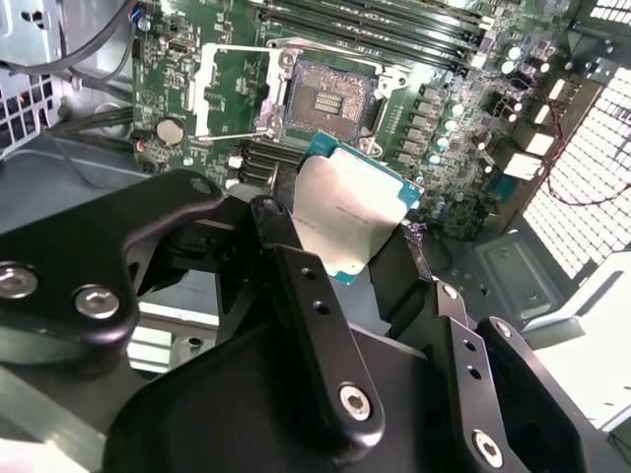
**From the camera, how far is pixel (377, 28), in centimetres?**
25.8 cm.

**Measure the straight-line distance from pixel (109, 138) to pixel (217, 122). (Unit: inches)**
4.0 in.

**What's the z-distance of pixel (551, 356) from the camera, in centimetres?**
22.3 cm.

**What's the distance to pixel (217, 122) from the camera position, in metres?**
0.300 m.

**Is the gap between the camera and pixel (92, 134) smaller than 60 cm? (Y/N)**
Y.

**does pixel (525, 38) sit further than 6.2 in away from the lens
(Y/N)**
Y.

